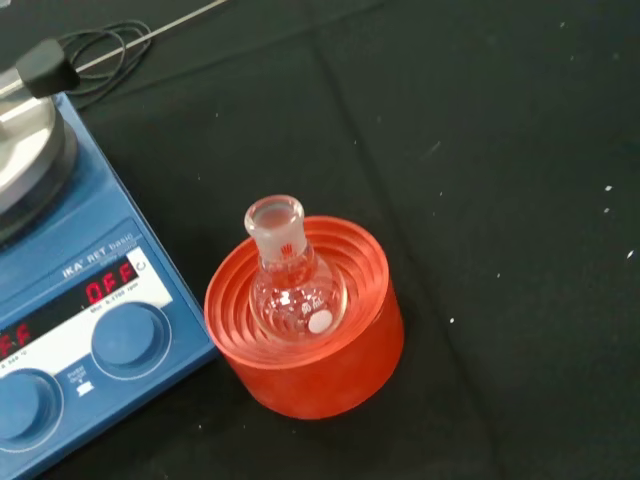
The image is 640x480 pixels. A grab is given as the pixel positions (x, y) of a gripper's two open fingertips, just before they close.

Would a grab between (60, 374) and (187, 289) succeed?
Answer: Yes

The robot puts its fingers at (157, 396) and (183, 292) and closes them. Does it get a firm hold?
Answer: No

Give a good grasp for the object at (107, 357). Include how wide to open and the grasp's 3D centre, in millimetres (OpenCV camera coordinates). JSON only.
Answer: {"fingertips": [[89, 379], [166, 299]], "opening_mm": 54, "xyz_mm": [-100, 50, 316]}

